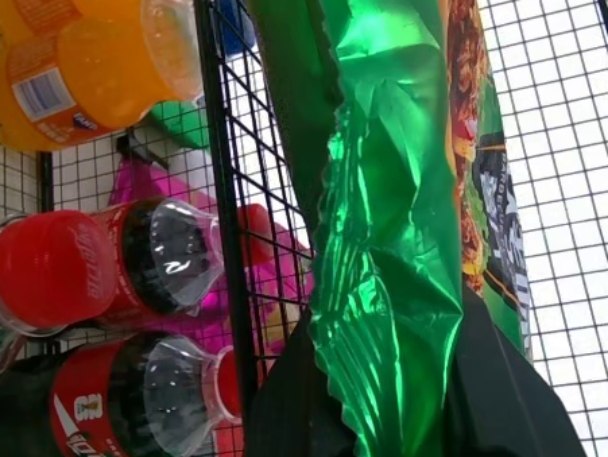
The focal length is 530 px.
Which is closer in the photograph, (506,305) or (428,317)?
(428,317)

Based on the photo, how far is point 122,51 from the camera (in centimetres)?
28.3

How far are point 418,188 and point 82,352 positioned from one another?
0.22m

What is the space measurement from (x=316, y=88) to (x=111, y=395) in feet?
0.64

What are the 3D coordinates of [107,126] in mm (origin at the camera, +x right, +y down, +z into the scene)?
(-112, -58, 309)

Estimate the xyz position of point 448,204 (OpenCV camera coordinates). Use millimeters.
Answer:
(18, -3, 66)

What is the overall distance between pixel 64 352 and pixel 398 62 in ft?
0.77

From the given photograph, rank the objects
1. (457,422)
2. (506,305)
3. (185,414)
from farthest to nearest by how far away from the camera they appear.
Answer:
(185,414)
(506,305)
(457,422)

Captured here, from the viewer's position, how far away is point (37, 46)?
0.961 ft

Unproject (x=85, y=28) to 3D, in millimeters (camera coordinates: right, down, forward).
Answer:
(-115, -106, 288)

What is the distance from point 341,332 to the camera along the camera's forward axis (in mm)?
62

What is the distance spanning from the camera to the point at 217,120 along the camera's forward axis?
12.4 centimetres

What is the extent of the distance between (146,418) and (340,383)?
7.36 inches

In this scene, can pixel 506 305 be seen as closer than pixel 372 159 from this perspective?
No

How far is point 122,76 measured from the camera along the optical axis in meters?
0.29

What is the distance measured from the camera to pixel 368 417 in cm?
6.0

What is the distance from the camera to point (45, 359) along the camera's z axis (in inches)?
9.90

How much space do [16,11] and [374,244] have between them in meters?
0.31

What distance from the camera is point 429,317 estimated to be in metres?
0.06

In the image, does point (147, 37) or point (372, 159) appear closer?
point (372, 159)

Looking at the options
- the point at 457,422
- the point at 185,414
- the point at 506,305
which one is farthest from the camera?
the point at 185,414

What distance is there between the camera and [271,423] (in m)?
0.06

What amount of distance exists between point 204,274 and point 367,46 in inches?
8.22
